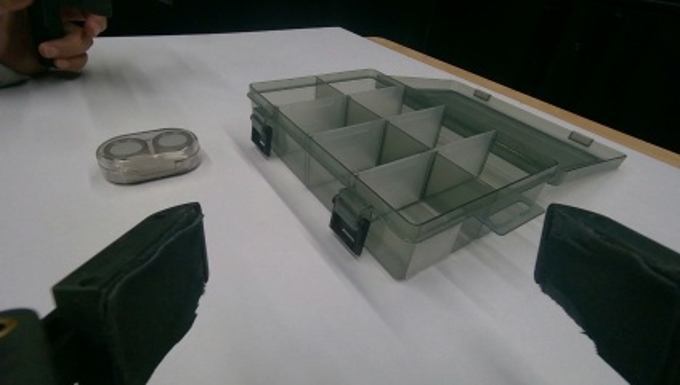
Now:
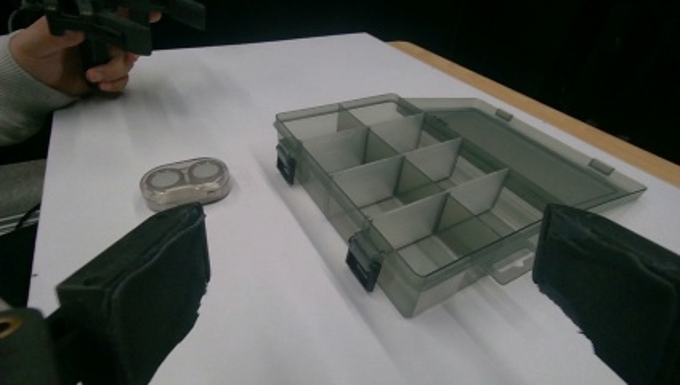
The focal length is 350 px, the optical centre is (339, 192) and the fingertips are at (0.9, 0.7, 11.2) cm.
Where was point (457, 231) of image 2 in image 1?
[445, 197]
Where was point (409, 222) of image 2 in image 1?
[397, 182]
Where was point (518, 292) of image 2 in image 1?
[514, 253]
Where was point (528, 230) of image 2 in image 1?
[522, 183]
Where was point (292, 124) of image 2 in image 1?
[268, 94]
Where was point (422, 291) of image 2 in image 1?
[416, 242]
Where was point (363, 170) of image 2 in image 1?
[345, 133]
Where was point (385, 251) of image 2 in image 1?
[374, 205]
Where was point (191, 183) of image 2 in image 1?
[156, 153]
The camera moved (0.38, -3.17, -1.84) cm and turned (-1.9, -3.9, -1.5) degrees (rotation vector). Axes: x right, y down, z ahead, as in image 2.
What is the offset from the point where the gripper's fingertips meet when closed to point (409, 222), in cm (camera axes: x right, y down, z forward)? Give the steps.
Match in image 1: (397, 182)
Lens distortion: small
With the camera's turn undone = (397, 182) rotated by (1.9, 3.9, 1.5) degrees = (422, 172)
Parallax in y = 172 − 222 = -50 px
Pixels from centre = 172 − 192 = -20 px
Depth = (focal length × move down − pixels from centre × move ahead) / parallax = (350 × (-3.17) − (-20) × (-1.84)) / (-50) = (-1109.5 − 36.8) / (-50) = -1146.3 / (-50) = 22.9 cm
Right of the camera = (x − centre x) × depth / focal length = (409 − 339) × 22.9 / 350 = 4.6 cm
Down from the camera = (y − centre y) × depth / focal length = (222 − 192) × 22.9 / 350 = 2.0 cm
Offset = (right, down, depth) − fingertips = (4.6, 2.0, 22.9) − (0.9, 0.7, 11.2) = (3.7, 1.3, 11.7) cm
Between the fingers? no
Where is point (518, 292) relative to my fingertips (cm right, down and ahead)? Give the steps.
Match in image 1: (514, 253)
Lens distortion: small
With the camera's turn undone = (514, 253) rotated by (1.9, 3.9, 1.5) degrees = (542, 248)
Parallax in y = 248 − 292 = -44 px
Pixels from centre = 248 − 192 = 56 px
Depth = (focal length × move down − pixels from centre × move ahead) / parallax = (350 × (-3.17) − 56 × (-1.84)) / (-44) = (-1109.5 − (-103.04)) / (-44) = -1006.46 / (-44) = 22.9 cm
Right of the camera ≈ 11.8 cm
Down from the camera ≈ 6.7 cm
Offset = (right, down, depth) − fingertips = (11.8, 6.7, 22.9) − (0.9, 0.7, 11.2) = (10.9, 6.0, 11.7) cm
Between the fingers? no
